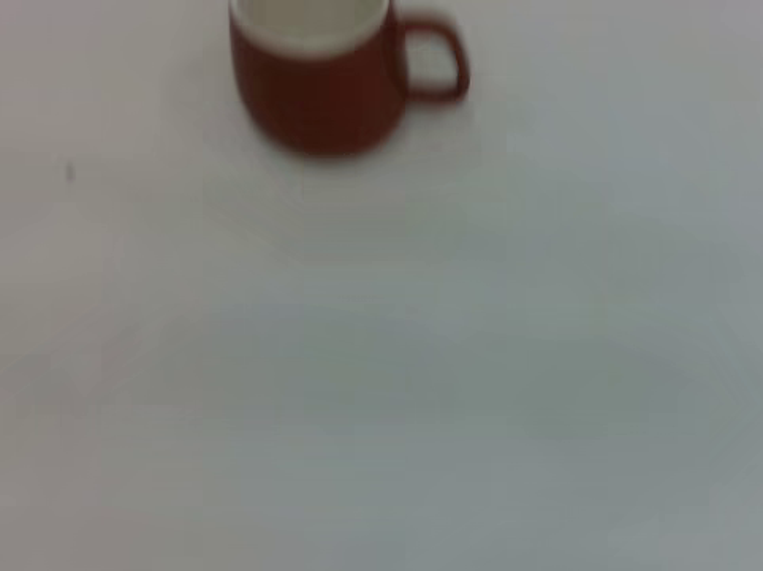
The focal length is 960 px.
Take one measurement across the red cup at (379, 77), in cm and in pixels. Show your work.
Physical size ≈ 13.0 cm
Edges: (236, 77), (469, 77)
Apparent size = 469 - 236 = 233 px
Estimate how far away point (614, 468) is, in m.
0.468
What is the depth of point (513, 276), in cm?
50.9
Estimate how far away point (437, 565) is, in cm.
44.6
